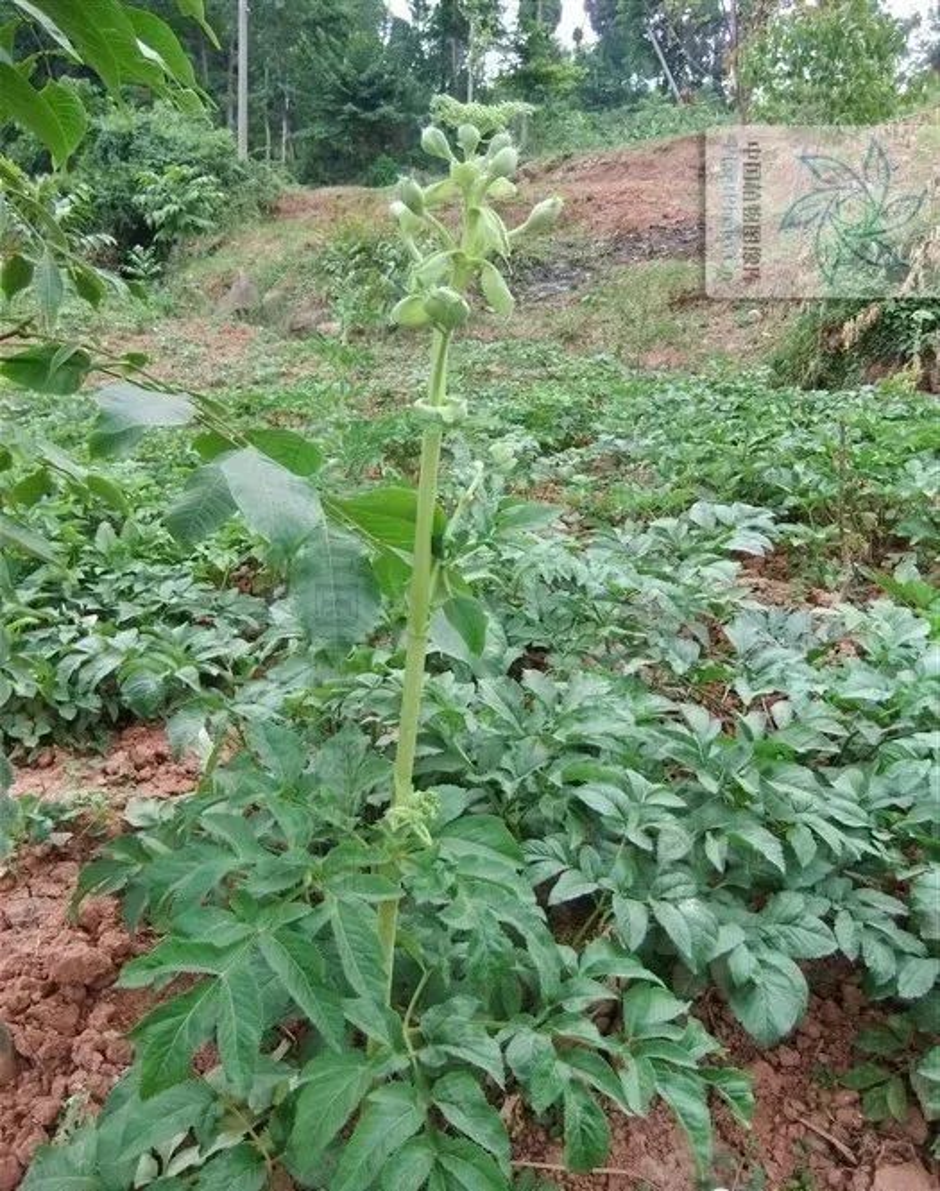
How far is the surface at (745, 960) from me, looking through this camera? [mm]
1937 mm from the camera.

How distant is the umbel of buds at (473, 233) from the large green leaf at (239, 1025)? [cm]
Close to 85.6 cm.

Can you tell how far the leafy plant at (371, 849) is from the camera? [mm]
1683 mm.

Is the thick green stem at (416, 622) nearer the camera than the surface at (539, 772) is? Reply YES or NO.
YES

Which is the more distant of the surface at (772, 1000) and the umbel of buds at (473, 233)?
The surface at (772, 1000) is more distant.

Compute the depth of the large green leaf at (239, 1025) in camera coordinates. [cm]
Depth: 148.9 cm.

